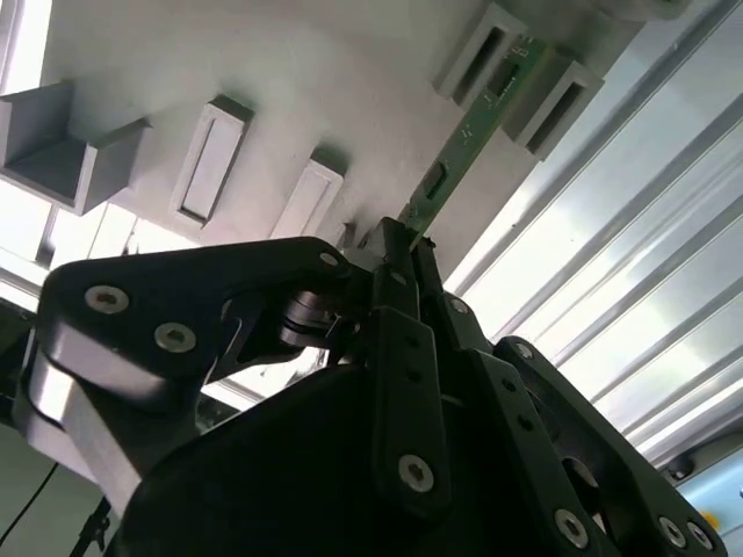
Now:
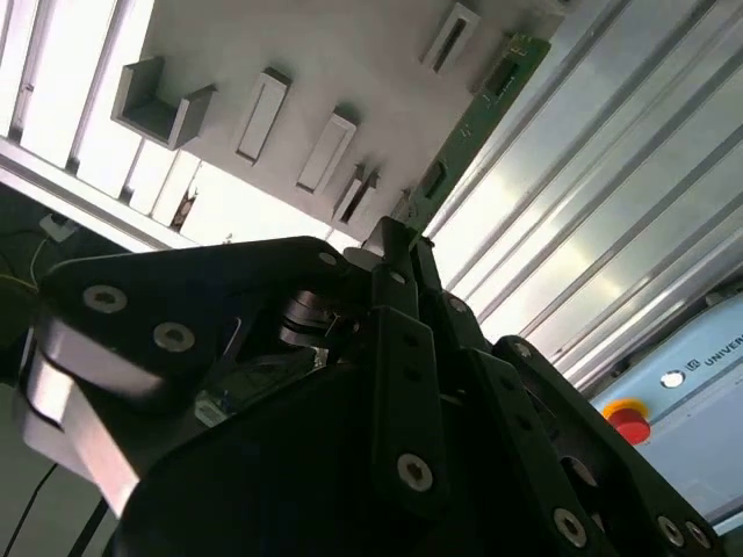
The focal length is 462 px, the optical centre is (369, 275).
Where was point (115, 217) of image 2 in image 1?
[30, 282]
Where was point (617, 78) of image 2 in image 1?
[709, 109]
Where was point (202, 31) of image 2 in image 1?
[123, 45]
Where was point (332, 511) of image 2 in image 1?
on the gripper
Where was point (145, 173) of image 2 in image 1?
[67, 230]
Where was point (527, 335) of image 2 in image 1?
hidden
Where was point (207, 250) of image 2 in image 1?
on the gripper
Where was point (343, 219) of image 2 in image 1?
hidden
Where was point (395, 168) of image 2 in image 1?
hidden
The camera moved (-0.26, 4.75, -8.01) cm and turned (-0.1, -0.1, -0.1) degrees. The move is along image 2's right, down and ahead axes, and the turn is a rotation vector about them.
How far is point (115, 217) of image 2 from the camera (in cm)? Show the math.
Same point in image 1: (30, 282)
Lens distortion: small
Corrected for the turn = (30, 282) rotated by (0.1, 0.1, 0.1) degrees = (31, 281)
Parallax in x = 31 − 115 = -84 px
Pixels from centre = 31 − 369 = -338 px
Depth = (focal length × move right − pixels from centre × move ahead) / parallax = (462 × (-0.26) − (-338) × (-8.01)) / (-84) = (-120.12 − 2707.38) / (-84) = -2827.5 / (-84) = 33.7 cm
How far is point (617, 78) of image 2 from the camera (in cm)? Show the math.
Same point in image 1: (709, 109)
Lens distortion: small
Corrected for the turn = (709, 109) rotated by (0.1, 0.1, 0.1) degrees = (711, 108)
Parallax in x = 711 − 617 = 94 px
Pixels from centre = 711 − 369 = 342 px
Depth = (focal length × move right − pixels from centre × move ahead) / parallax = (462 × (-0.26) − 342 × (-8.01)) / 94 = (-120.12 − (-2739.42)) / 94 = 2619.3 / 94 = 27.9 cm
